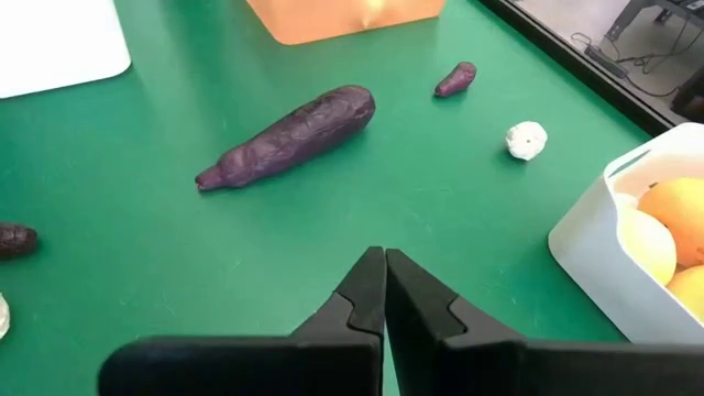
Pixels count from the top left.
### Of the small eggplant located at (455, 83) and the long dark purple eggplant located at (333, 117), which has the smaller depth?
Going with the long dark purple eggplant.

### Planning a pinch grasp: is the long dark purple eggplant located at (333, 117) narrower than the 2.5 centimetres finger gap?
No.

### Could you tell me how long the long dark purple eggplant located at (333, 117) is in the real world in cm?
close to 15.8 centimetres

### distance the long dark purple eggplant located at (333, 117) and the small eggplant located at (455, 83)
Answer in cm.
My estimate is 15.6 centimetres.

